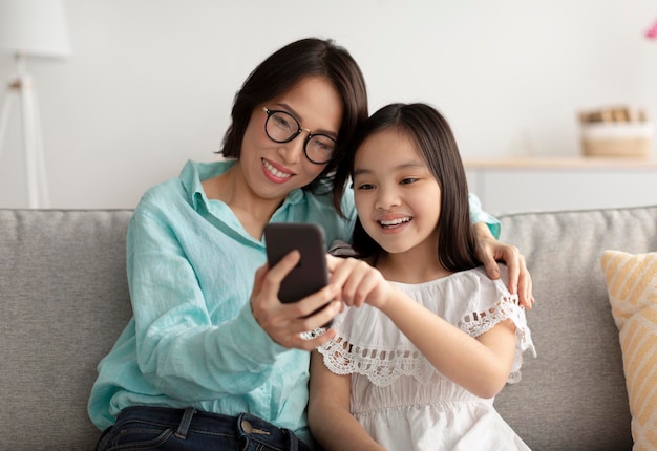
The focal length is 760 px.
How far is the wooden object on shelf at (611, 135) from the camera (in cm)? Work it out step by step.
Edge pixels: (580, 132), (653, 132)
Actual size ≈ 32.7 cm
Apparent size = 653 - 580 = 73 px
Depth = focal length · actual size / apparent size = 760 · 32.7 / 73 = 340.4 cm
